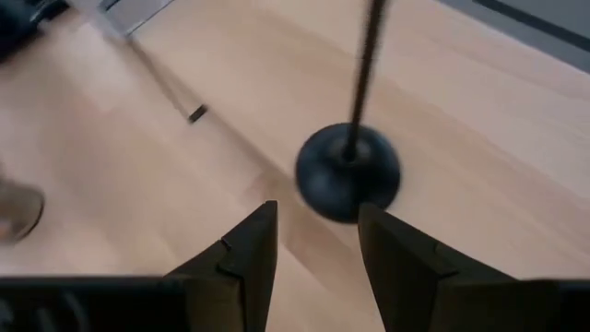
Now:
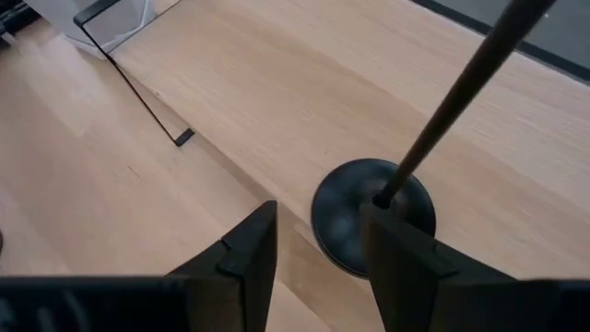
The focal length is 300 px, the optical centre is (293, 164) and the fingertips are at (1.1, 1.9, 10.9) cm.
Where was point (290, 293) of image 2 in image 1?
[289, 254]
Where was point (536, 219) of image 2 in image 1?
[493, 177]
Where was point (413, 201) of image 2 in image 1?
[381, 159]
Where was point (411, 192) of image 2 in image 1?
[377, 149]
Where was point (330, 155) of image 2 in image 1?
[315, 122]
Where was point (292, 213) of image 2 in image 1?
[281, 172]
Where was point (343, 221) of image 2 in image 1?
[320, 176]
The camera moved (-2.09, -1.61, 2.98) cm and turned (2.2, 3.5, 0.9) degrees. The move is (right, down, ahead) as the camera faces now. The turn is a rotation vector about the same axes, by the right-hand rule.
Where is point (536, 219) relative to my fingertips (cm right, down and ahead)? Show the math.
Match in image 1: (493, 177)
Lens distortion: small
Corrected for the turn = (493, 177) rotated by (-2.2, -3.5, -0.9) degrees = (468, 185)
Disparity in x = 468 - 536 = -68 px
Pixels from centre = 468 - 293 = 175 px
Depth = (focal length * move right - pixels from centre * move ahead) / disparity = (300 * (-2.09) - 175 * 2.98) / (-68) = (-627 - 521.5) / (-68) = -1148.5 / (-68) = 16.9 cm
Right of the camera: about 13.9 cm
Down from the camera: about 3.2 cm
From the fingertips = (right, down, depth) - fingertips = (13.9, 3.2, 16.9) - (1.1, 1.9, 10.9) = (12.8, 1.3, 6.0) cm
Between the fingers? no
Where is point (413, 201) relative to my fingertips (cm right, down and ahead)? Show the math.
Match in image 1: (381, 159)
Lens distortion: small
Corrected for the turn = (381, 159) rotated by (-2.2, -3.5, -0.9) degrees = (361, 169)
Disparity in x = 361 - 413 = -52 px
Pixels from centre = 361 - 293 = 68 px
Depth = (focal length * move right - pixels from centre * move ahead) / disparity = (300 * (-2.09) - 68 * 2.98) / (-52) = (-627 - 202.64) / (-52) = -829.64 / (-52) = 16.0 cm
Right of the camera = (x - centre x) * depth / focal length = (413 - 293) * 16.0 / 300 = 6.4 cm
Down from the camera = (y - centre y) * depth / focal length = (201 - 164) * 16.0 / 300 = 2.0 cm
From the fingertips = (right, down, depth) - fingertips = (6.4, 2.0, 16.0) - (1.1, 1.9, 10.9) = (5.3, 0.1, 5.1) cm
Between the fingers? no
